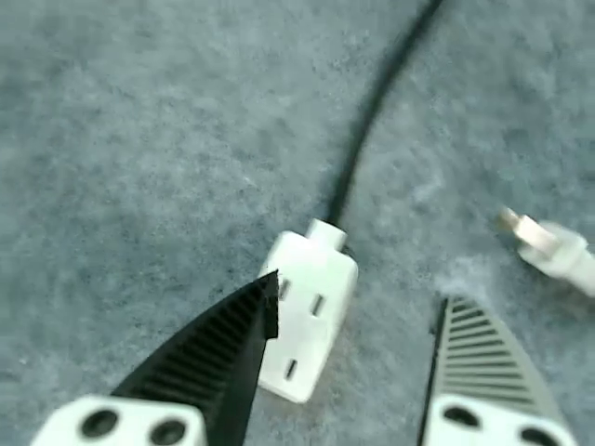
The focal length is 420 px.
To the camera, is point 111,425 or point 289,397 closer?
point 111,425

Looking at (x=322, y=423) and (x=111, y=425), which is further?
(x=322, y=423)

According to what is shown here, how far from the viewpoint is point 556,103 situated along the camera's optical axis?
0.145 metres

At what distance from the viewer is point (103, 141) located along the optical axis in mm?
158

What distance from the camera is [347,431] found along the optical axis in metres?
0.149

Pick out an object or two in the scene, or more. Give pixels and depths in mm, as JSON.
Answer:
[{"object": "white outlet socket", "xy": [316, 311], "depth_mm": 136}]

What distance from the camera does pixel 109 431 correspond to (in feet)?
0.234

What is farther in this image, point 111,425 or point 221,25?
point 221,25

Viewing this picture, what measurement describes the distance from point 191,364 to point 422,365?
8.9cm

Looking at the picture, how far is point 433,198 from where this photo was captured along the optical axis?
5.84 inches

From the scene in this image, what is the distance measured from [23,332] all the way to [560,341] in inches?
7.63

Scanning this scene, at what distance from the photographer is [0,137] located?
16.2 centimetres

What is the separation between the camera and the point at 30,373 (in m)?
0.158

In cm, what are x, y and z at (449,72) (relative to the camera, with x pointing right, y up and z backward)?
(5.4, 5.3, -14.8)

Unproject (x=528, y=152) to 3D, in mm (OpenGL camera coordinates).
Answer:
(80, 24, -146)

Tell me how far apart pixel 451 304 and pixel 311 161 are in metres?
0.069

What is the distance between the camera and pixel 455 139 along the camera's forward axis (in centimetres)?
14.8

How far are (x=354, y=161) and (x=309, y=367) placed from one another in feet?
0.237
